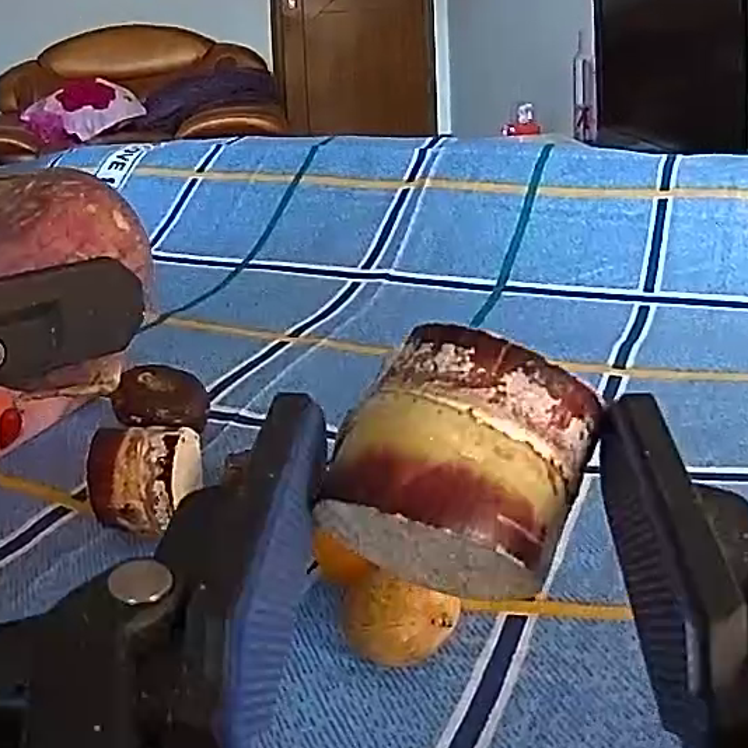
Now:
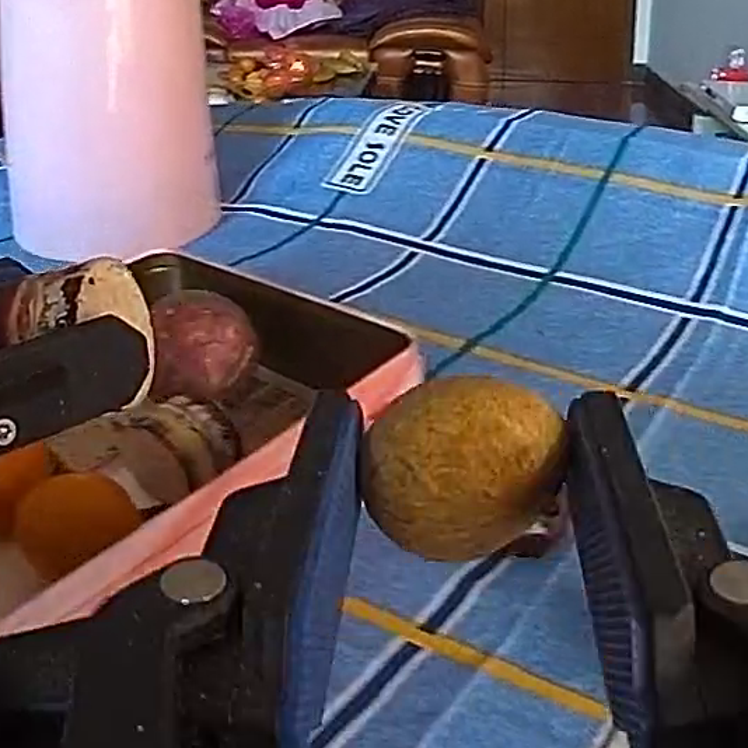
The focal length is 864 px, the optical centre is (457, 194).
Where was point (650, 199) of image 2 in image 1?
[334, 193]
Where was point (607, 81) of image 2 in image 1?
hidden
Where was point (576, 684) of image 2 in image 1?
hidden
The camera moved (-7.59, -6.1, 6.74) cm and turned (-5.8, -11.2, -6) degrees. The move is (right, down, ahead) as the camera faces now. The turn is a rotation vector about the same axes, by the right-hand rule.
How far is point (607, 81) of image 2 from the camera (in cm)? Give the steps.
Same point in image 1: hidden, so can't triangulate
Estimated depth ≈ 466.0 cm
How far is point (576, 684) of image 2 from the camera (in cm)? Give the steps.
Same point in image 1: hidden, so can't triangulate
Estimated depth ≈ 20.7 cm
